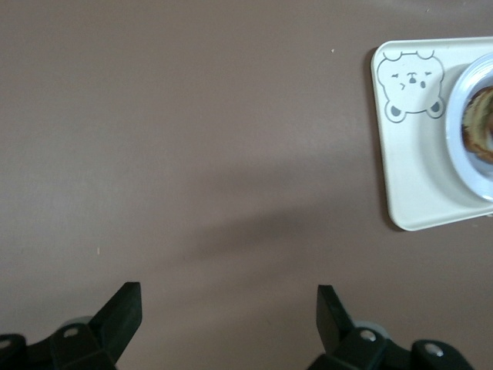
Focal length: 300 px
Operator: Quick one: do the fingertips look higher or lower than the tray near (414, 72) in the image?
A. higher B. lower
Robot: B
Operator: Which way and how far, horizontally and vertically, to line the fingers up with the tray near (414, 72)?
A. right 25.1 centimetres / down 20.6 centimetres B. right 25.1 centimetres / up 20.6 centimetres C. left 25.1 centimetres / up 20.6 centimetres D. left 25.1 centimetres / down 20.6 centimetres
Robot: B
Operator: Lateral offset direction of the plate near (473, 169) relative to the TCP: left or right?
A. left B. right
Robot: B
